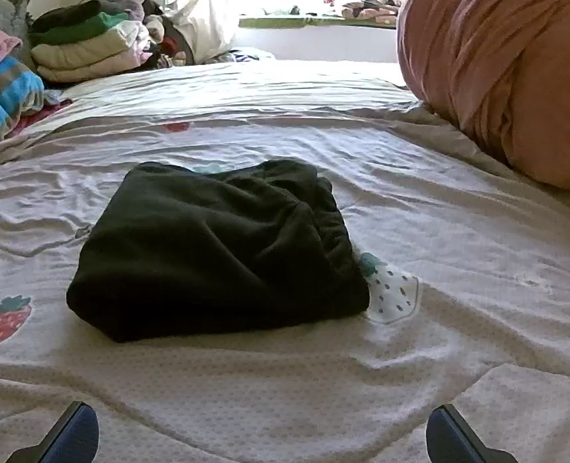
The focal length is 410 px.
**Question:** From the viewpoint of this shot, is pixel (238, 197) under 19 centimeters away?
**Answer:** No

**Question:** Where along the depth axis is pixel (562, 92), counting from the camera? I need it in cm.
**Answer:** 37.5 centimeters

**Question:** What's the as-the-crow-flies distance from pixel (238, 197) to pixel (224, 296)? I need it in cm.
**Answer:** 11.3 centimeters

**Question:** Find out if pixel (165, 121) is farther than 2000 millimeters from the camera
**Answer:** No

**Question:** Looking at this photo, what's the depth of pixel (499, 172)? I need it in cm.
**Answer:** 49.9 centimeters

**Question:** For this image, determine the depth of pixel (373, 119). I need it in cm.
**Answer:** 70.9 centimeters

